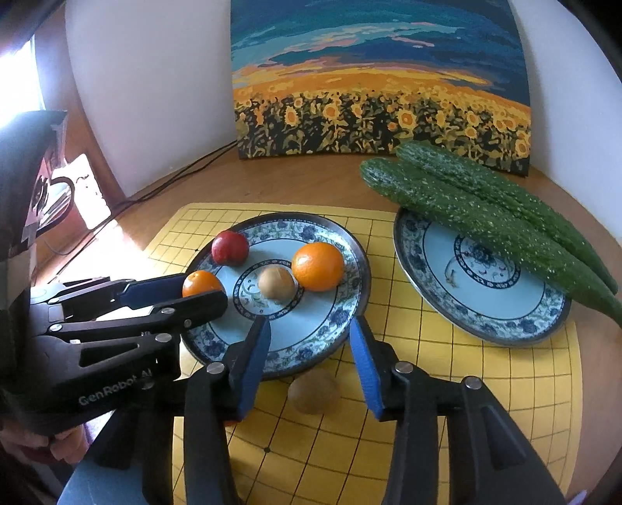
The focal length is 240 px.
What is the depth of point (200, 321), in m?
0.124
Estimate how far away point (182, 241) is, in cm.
24.4
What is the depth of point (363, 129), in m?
0.305
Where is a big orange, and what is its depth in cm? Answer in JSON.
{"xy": [318, 265], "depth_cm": 14.9}
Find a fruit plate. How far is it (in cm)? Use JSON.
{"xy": [310, 325], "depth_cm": 15.2}
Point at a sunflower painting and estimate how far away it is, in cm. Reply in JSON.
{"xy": [329, 76], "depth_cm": 27.4}
